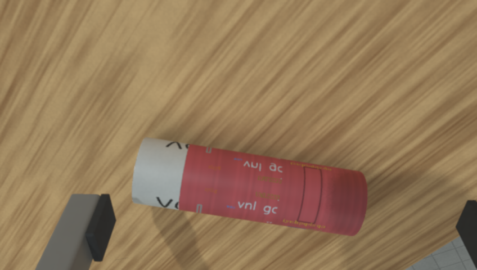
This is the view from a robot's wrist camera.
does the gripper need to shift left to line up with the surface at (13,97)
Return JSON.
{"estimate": true}

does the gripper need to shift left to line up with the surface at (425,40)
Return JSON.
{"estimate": false}

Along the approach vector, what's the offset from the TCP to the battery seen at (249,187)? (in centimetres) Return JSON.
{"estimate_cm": 1.1}

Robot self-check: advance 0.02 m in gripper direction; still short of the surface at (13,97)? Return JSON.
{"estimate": true}

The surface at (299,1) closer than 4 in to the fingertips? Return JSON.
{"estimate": true}

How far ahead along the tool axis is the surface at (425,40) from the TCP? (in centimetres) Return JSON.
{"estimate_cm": 3.0}

